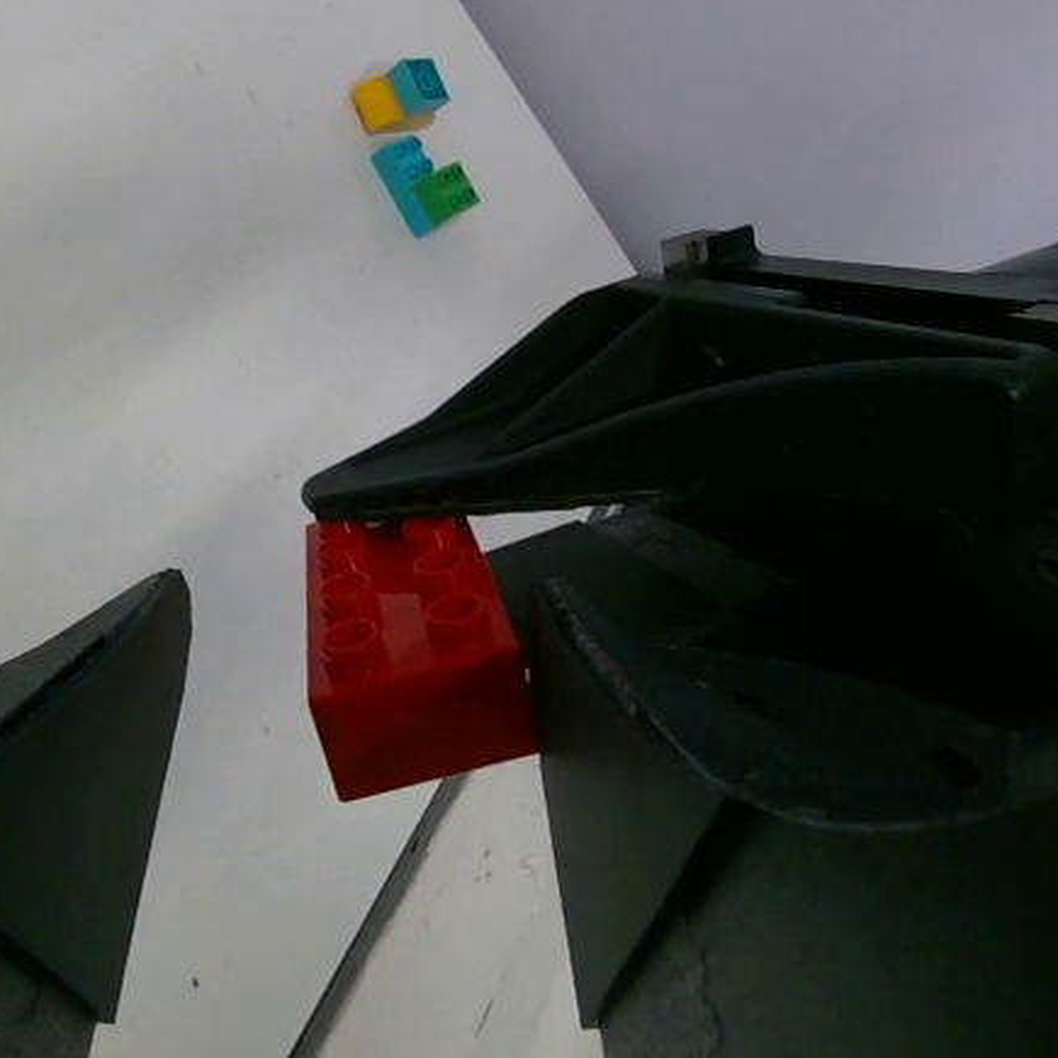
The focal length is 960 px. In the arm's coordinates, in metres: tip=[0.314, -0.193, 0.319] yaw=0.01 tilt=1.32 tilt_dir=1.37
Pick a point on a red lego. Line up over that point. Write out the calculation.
Red lego: at (419, 691)
Going straight down, the gripper lands at: (347, 594)
Gap right in the picture ≈ 0.004 m
Gap up in the picture ≈ -0.016 m
Picture right, in the arm's axes = (cos(yaw), sin(yaw)) = (cos(0.01), sin(0.01)) = (1.000, 0.010)
Picture up, in the arm's axes = (-sin(yaw), cos(yaw)) = (-0.010, 1.000)
Move = gap right × picture right + gap up × picture up = 0.004 × (1.000, 0.010) + (-0.016) × (-0.010, 1.000) = (0.004, -0.016) m
Target = tip + move = (0.314, -0.193) + (0.004, -0.016) = (0.318, -0.209) m
Length of the move = √(0.004² + (-0.016)²) = 0.016 m
Already lined up (within 0.02 m)? 0.016 < 0.02, so yes
